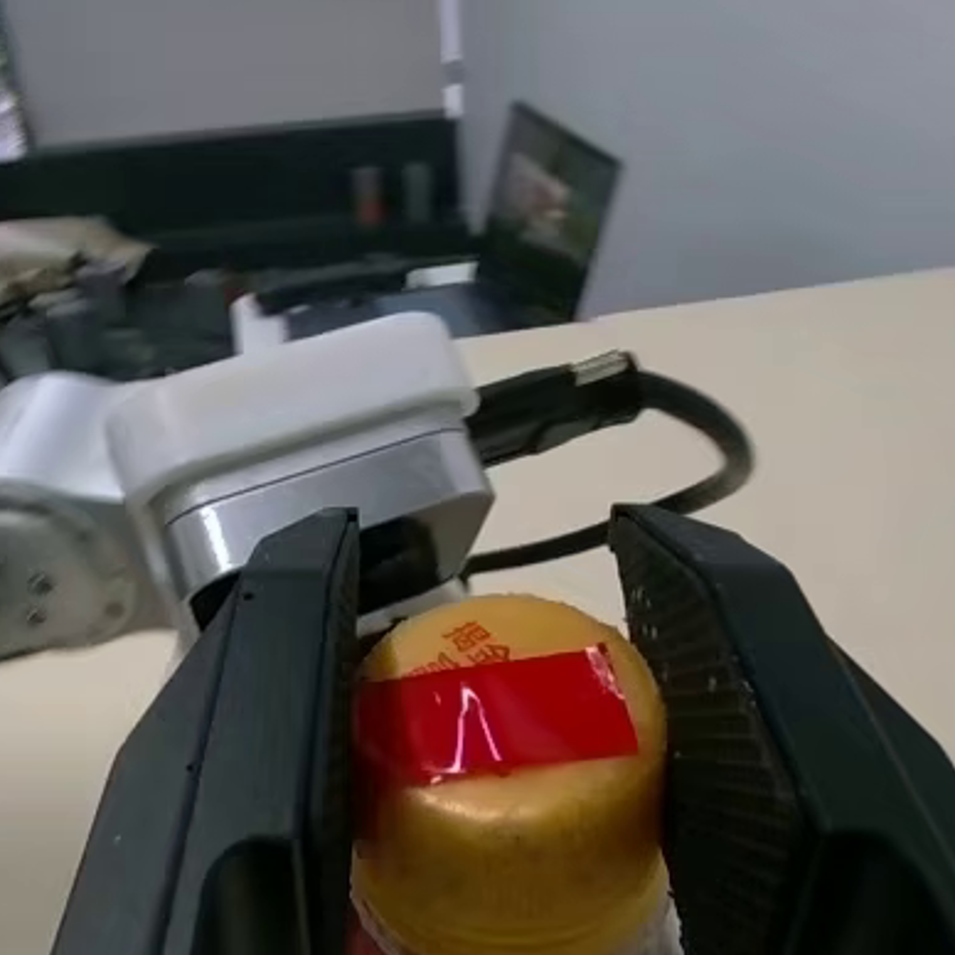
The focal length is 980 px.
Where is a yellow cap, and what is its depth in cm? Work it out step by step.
Position in the image: (518, 877)
Edges: (390, 790), (660, 790)
Apparent size = 660 - 390 = 270 px
Physical size ≈ 2.2 cm
Distance = focal length · physical size / apparent size = 980 · 2.2 / 270 = 8.0 cm
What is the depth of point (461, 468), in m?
0.133
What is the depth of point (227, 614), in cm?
7.5
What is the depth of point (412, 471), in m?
0.132
